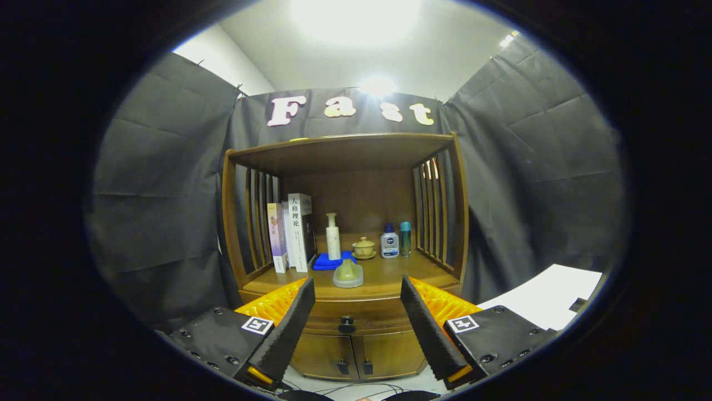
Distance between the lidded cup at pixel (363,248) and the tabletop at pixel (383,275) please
15.9 cm
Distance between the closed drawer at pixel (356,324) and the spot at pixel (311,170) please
56.9 cm
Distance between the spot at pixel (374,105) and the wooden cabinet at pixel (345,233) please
121.4 cm
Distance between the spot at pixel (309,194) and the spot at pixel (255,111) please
108.0 cm
